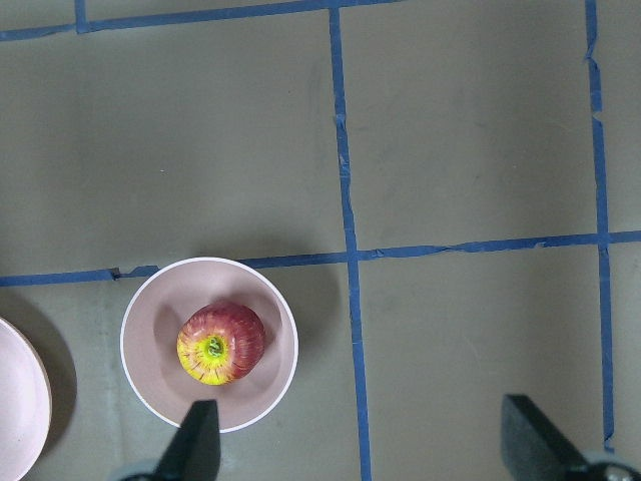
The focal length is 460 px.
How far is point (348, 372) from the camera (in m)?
0.451
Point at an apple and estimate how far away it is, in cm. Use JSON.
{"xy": [221, 340], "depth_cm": 38.9}
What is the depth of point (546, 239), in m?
0.435
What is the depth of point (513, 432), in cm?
13.8
